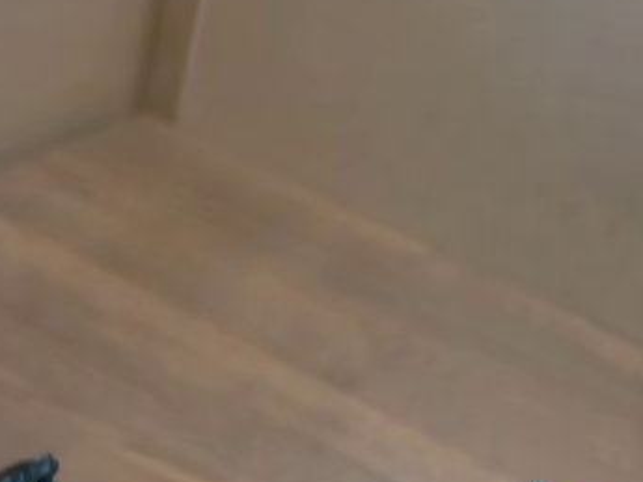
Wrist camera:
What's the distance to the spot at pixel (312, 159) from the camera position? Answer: approximately 36.1 inches
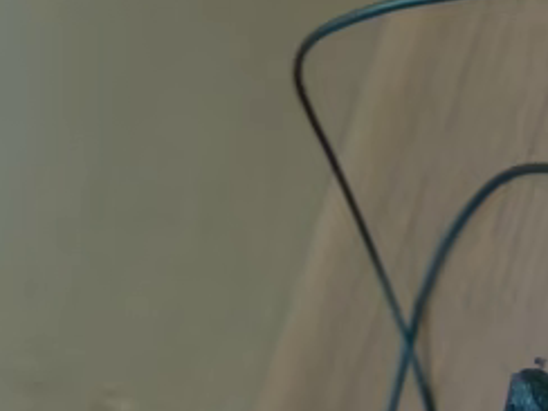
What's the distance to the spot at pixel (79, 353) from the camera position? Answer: approximately 25.1 inches
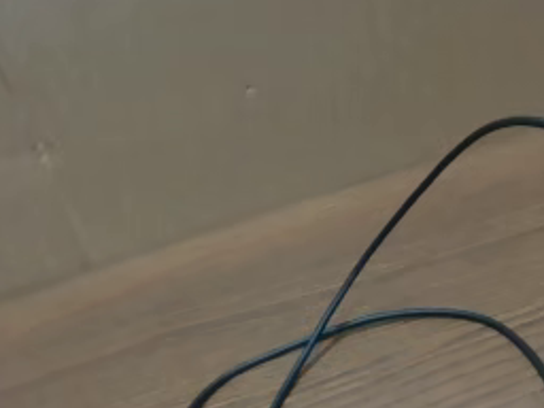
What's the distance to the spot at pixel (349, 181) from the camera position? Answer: approximately 25.1 inches
